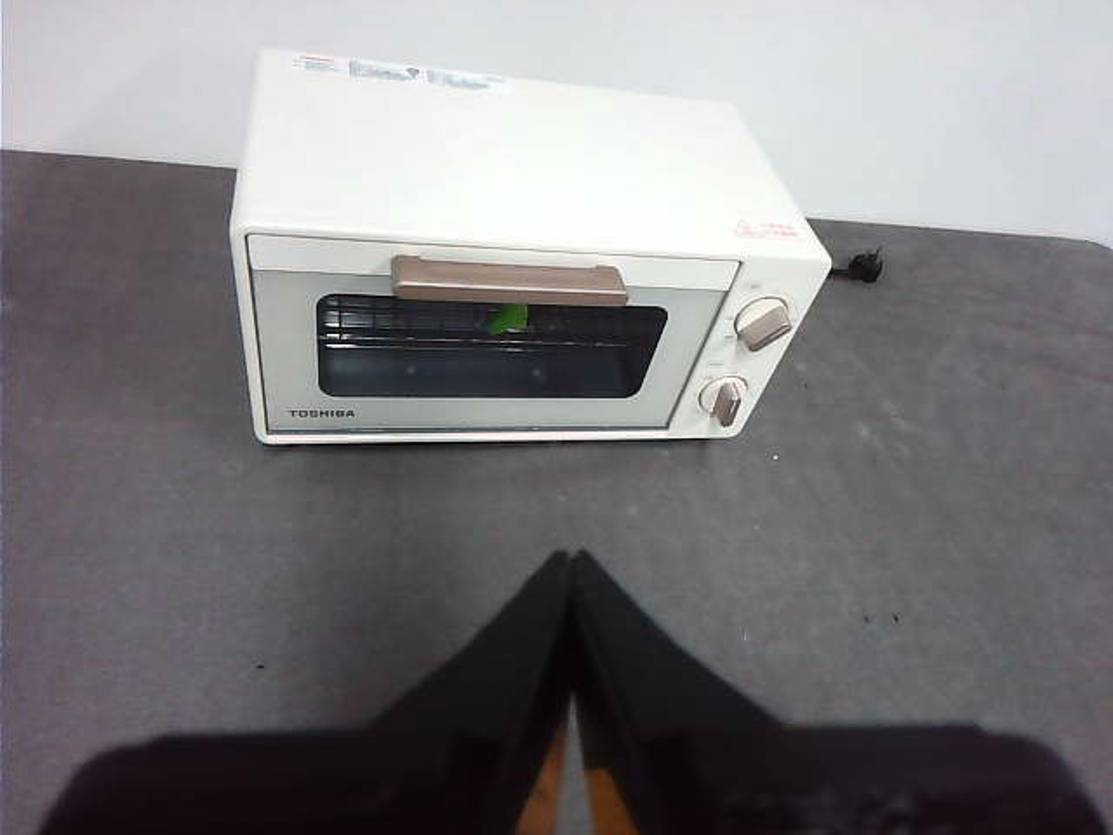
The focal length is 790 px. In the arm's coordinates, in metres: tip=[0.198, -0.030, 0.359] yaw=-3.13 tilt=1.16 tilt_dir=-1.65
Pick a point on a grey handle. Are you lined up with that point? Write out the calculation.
Grey handle: pixel (419, 279)
Going straight down, the gripper lands: below the image
Error right in the image ≈ -0.052 m
Error up in the image ≈ 0.291 m
Image right, in the arm's axes = (cos(yaw), sin(yaw)) = (cos(-3.13), sin(-3.13)) = (-1.000, -0.012)
Image up, in the arm's axes = (-sin(yaw), cos(yaw)) = (0.012, -1.000)
Move = error right × image right + error up × image up = -0.052 × (-1.000, -0.012) + 0.291 × (0.012, -1.000) = (0.055, -0.290) m
New position = tip + move = (0.198, -0.030) + (0.055, -0.290) = (0.253, -0.320) m
Length of the move = √(0.055² + (-0.290)²) = 0.295 m
Lined up (within 0.02 m)? 0.295 ≥ 0.02, so no
